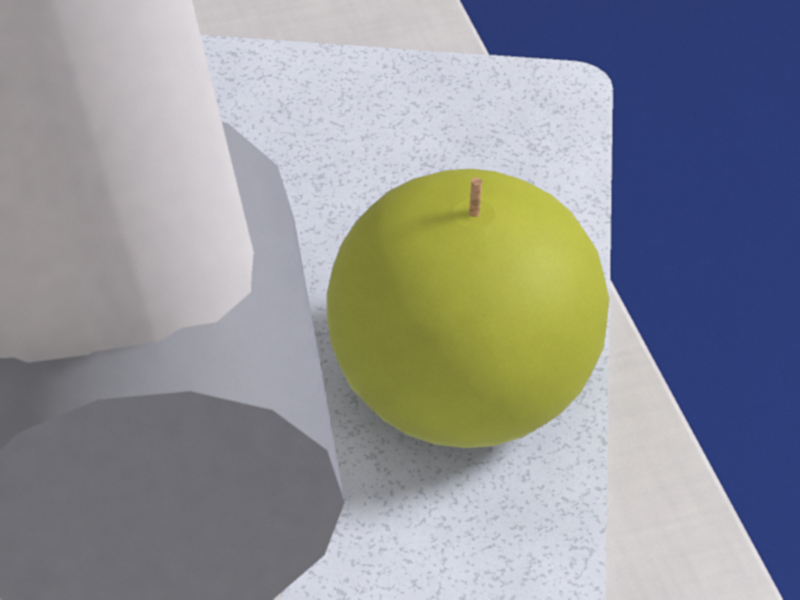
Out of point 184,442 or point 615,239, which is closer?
point 184,442

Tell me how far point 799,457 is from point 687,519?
83.3cm

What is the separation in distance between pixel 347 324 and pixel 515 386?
4.2 cm

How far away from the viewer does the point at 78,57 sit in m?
0.26

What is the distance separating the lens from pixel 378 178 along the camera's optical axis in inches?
24.06

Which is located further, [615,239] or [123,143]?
[615,239]

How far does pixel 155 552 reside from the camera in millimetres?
316

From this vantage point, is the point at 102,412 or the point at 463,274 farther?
the point at 463,274

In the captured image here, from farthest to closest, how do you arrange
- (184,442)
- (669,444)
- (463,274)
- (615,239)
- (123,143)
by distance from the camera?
(615,239) → (669,444) → (463,274) → (184,442) → (123,143)

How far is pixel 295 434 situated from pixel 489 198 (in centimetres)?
22.0

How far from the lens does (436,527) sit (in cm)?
52.6

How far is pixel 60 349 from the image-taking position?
297 mm

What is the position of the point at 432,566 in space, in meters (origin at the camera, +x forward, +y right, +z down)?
(0.518, 0.008, 0.063)

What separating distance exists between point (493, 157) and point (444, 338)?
0.420ft

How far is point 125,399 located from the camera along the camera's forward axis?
0.29m

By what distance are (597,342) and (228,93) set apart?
0.538ft

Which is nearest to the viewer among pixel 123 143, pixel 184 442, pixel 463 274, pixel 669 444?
pixel 123 143

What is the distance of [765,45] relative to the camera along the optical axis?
1.62 m

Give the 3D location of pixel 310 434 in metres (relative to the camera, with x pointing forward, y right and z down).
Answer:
(0.304, -0.012, 0.018)

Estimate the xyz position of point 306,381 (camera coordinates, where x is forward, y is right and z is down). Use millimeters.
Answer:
(312, -13, 12)

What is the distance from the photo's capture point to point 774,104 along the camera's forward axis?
5.165ft

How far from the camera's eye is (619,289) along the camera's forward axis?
1.44m

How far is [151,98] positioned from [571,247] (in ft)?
0.83
